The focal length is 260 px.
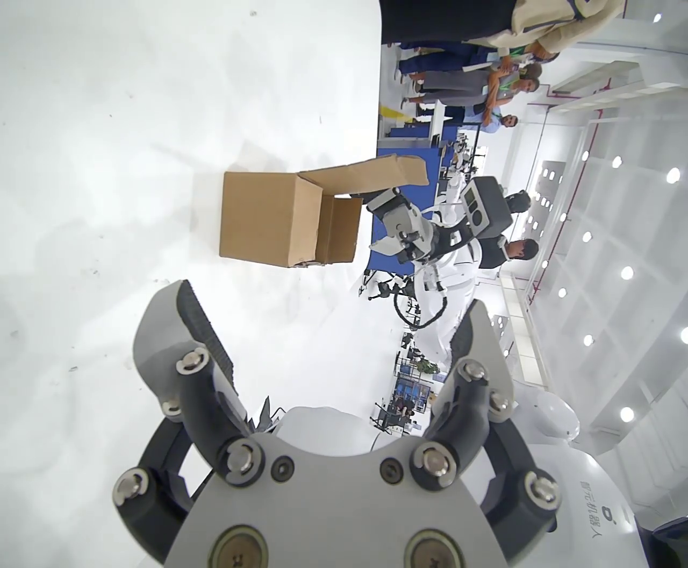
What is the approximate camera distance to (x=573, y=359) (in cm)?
561.0

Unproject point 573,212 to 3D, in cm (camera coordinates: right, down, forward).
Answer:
(564.2, -184.5, 575.7)

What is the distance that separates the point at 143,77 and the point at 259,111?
0.403 ft

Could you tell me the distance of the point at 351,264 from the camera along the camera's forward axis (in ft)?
2.048

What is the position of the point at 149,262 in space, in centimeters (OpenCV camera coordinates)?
(-14.2, -2.1, 19.2)

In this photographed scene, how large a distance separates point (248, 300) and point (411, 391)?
308.60 inches

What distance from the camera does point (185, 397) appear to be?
0.065m

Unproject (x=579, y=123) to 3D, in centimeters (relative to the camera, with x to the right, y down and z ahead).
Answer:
(561.8, -383.6, 537.6)

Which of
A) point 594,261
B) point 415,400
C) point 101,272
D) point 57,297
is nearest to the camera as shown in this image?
point 57,297

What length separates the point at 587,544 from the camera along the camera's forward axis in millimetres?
266

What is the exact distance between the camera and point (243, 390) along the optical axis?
33.3 cm

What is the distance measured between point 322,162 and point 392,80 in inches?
129.53

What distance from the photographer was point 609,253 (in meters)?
4.937

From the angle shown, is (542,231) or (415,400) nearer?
(542,231)

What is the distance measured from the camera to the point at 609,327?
4.890 metres

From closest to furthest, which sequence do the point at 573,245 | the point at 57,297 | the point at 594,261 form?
the point at 57,297 → the point at 594,261 → the point at 573,245

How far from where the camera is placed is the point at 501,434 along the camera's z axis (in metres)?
0.074

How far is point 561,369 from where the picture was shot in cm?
581.4

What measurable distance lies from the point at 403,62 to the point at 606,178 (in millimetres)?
5525

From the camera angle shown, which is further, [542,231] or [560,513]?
[542,231]

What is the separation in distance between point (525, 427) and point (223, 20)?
2.561ft

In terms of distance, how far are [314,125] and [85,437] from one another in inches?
16.53

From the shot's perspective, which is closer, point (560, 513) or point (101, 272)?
point (101, 272)
